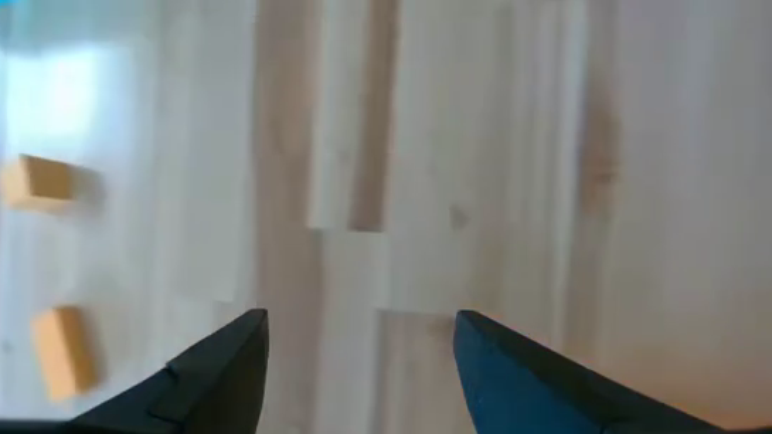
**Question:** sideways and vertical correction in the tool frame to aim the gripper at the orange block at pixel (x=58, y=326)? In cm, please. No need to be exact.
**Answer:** 20cm to the left and 10cm down

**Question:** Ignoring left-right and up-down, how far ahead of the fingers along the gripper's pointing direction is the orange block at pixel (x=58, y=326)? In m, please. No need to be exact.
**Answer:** 0.18m

